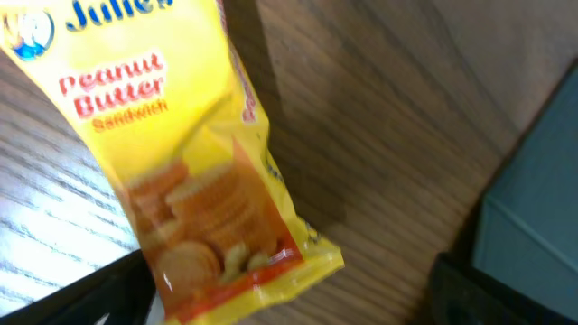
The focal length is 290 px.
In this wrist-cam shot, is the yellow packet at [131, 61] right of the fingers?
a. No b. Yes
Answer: a
